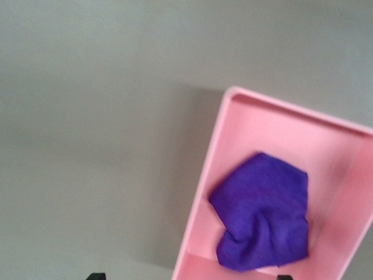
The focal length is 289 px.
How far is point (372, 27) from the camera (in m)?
0.40
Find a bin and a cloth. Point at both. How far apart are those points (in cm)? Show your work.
Bin: at (361, 157), depth ≈ 45.1 cm
Cloth: at (264, 212), depth ≈ 47.8 cm
Difference in the image plane ≈ 17.4 cm
Depth difference = 47.8 - 45.1 = 2.7 cm
Straight-line distance = √(difference in the image plane² + depth difference²) = √(17.4² + 2.7²) = 17.6 cm
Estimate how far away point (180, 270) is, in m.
0.48
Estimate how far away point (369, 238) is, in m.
0.52
